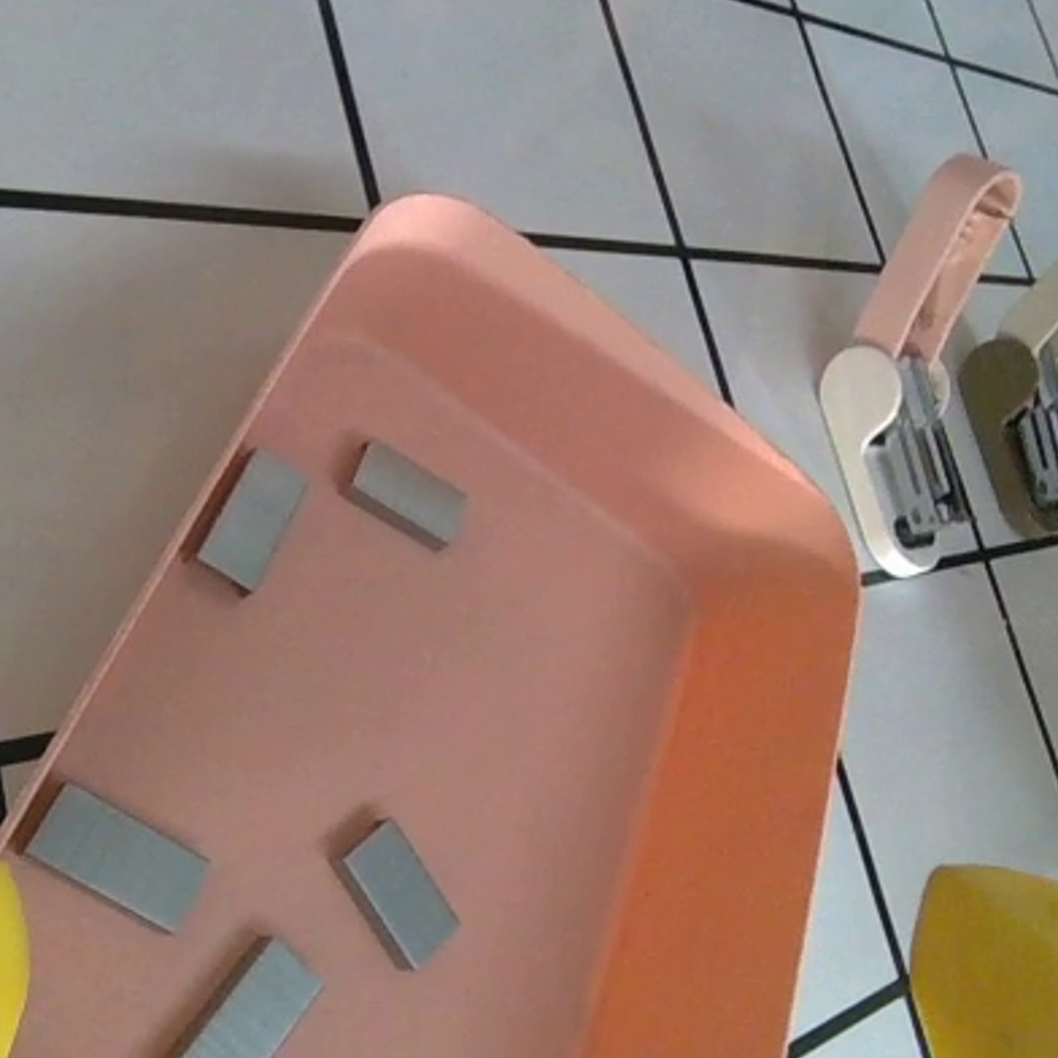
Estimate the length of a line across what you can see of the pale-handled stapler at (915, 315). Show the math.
Actual span ≈ 10.7 cm
Opposite edges: (876, 559), (940, 167)
Span in pixels = √((940 − 876)² + (559 − 167)²) = 397 px
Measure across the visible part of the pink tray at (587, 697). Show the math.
Actual span ≈ 13.7 cm
Opposite edges: (100, 662), (827, 784)
Span in pixels = √((827 − 100)² + (784 − 662)²) = 737 px
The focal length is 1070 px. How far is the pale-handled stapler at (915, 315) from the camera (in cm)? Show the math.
Depth = focal length × actual span / span in pixels = 1070 × 10.7 / 397 = 28.8 cm
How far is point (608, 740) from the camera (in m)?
0.23
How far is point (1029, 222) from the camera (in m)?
0.43
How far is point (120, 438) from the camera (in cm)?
19.5
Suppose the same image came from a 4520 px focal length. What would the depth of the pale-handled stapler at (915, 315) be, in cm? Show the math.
Depth = focal length × actual span / span in pixels = 4520 × 10.7 / 397 = 121.8 cm
